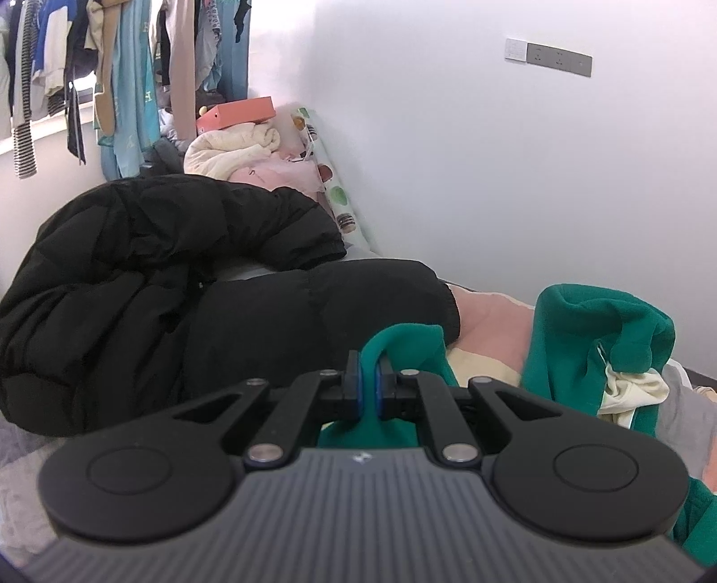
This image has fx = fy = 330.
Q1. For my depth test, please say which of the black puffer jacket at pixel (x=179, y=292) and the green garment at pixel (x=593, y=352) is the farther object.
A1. the black puffer jacket

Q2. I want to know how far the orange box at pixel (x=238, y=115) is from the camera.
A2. approx. 141.1 centimeters

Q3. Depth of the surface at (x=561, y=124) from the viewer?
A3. approx. 103.6 centimeters

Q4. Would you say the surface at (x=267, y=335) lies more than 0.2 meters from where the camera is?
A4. yes

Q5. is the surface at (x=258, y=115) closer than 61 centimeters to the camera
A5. no

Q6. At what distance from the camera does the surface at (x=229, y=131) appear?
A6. approx. 136.9 centimeters

